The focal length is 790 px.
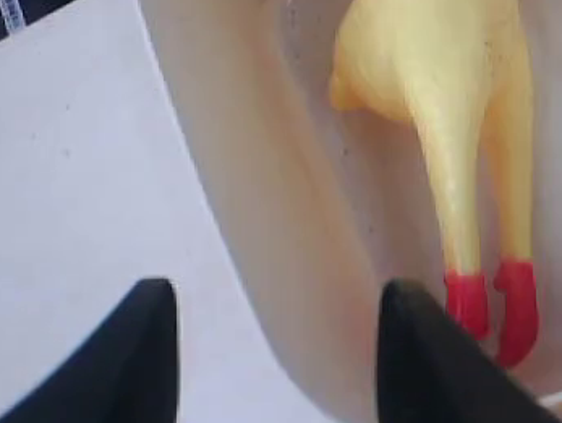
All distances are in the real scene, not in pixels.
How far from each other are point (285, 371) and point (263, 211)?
6.7 cm

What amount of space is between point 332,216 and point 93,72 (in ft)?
0.518

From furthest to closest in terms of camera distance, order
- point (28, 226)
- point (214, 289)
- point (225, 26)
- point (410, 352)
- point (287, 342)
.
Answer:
point (28, 226)
point (214, 289)
point (225, 26)
point (287, 342)
point (410, 352)

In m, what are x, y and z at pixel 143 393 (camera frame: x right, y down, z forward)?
(-0.016, 0.021, 0.097)

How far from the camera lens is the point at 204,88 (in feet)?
0.876

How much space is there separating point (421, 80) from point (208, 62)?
0.256 feet

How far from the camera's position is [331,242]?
35.5 cm

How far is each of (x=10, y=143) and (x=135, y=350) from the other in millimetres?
363

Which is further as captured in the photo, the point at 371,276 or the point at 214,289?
the point at 214,289

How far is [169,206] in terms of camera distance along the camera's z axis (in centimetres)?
39.9

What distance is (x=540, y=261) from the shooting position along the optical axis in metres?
0.346

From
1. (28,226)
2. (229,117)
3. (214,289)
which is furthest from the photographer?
(28,226)

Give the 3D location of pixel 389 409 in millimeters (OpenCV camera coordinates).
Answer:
(15, 26, 112)

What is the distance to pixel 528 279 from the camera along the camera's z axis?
0.324 metres

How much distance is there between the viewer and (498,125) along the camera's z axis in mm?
318

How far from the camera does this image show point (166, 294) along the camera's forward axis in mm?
112

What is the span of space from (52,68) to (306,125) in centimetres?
15.2

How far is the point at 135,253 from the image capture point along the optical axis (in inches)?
15.73

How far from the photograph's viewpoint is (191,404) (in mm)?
381

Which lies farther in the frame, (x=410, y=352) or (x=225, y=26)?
(x=225, y=26)

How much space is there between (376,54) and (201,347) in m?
0.165

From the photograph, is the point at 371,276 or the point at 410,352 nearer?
the point at 410,352

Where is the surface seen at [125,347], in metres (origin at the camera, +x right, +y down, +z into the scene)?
(-0.018, 0.016, 0.096)
